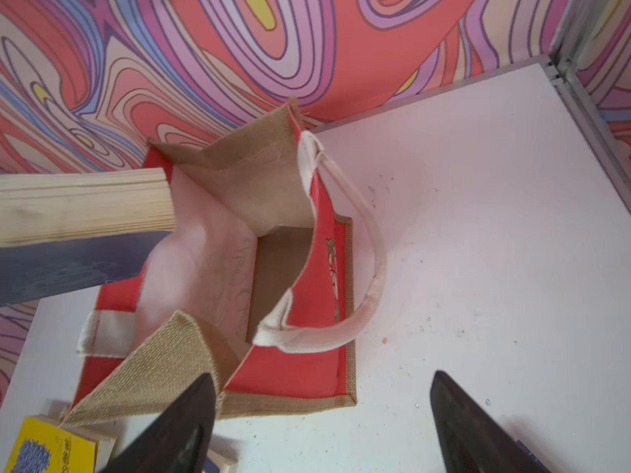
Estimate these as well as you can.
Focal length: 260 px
The image puts the book at (x=55, y=233) at a depth of 12.1 cm.
The alignment correction needed for the book at (x=55, y=233) in the gripper frame is 12.4 cm left and 3.5 cm up.
